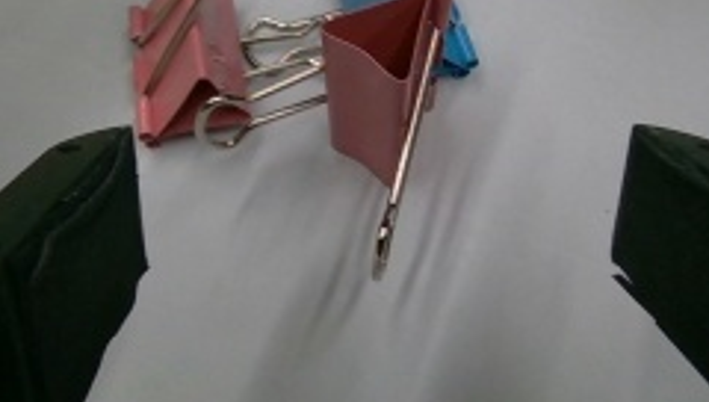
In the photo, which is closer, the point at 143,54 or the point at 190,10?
the point at 190,10

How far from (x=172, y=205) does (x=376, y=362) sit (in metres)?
0.058

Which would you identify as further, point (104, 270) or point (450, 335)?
point (450, 335)

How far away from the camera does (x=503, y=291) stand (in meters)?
0.137

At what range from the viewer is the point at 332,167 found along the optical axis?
15.1 cm

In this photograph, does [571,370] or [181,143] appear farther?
[181,143]

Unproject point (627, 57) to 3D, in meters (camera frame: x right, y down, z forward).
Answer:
(0.070, -0.037, 0.164)

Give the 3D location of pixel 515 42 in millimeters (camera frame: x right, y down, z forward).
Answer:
(42, -41, 166)

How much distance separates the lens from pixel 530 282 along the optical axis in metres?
0.138

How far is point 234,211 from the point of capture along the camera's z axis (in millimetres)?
146

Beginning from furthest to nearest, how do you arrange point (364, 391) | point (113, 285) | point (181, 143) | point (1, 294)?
point (181, 143)
point (364, 391)
point (113, 285)
point (1, 294)

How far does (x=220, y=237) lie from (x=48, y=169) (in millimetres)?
64

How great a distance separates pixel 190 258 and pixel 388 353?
48 millimetres

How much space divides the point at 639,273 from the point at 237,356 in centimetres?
7.8

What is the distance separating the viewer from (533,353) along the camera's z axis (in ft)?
0.432

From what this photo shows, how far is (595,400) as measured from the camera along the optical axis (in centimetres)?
12.7

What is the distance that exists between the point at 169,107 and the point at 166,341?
2.02 inches

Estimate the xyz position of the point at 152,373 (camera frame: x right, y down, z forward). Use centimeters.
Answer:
(-4.1, 3.5, 13.1)

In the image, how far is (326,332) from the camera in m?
0.134

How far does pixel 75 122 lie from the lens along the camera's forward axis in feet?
0.517

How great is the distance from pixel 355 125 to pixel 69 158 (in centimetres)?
6.8

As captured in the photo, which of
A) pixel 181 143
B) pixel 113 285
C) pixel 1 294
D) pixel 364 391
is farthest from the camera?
pixel 181 143

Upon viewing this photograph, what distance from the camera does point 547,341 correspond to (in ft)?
0.435
